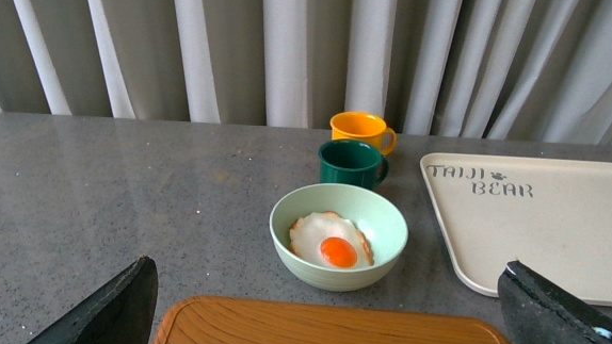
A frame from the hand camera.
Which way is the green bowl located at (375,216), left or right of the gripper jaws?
Right

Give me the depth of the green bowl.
Around 43.9 cm

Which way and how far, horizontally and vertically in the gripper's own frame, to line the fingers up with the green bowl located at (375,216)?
8.4 cm right, 18.0 cm down

